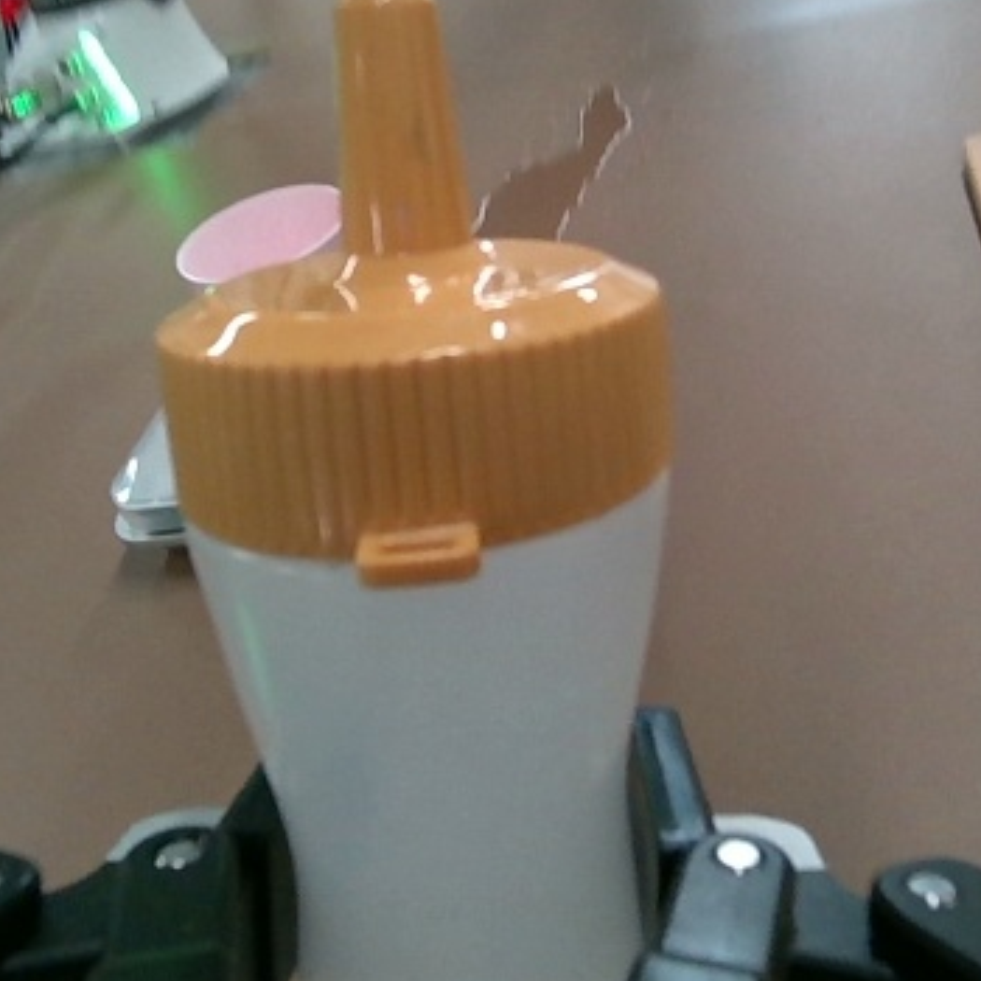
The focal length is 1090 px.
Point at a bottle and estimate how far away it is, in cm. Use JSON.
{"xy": [433, 620], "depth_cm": 9.2}
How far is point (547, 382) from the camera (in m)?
0.090
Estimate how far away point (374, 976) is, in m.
0.110
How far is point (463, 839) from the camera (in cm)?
10.2
